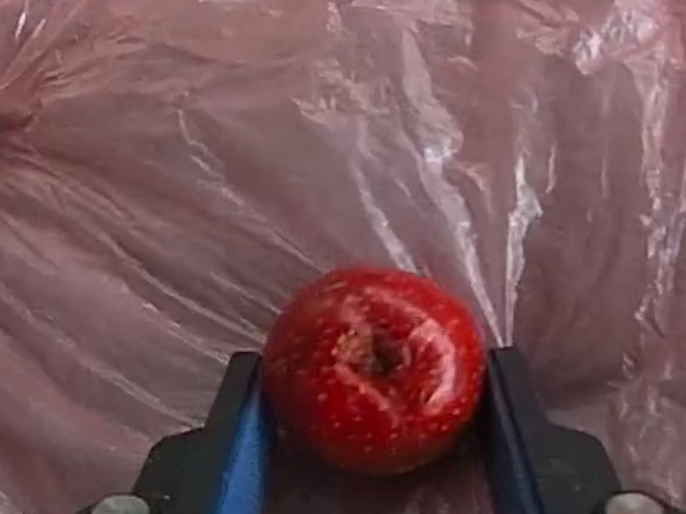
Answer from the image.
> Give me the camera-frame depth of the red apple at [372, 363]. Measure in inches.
I'd estimate 3.9 inches.
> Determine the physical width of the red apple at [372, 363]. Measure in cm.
About 3.1 centimetres across.
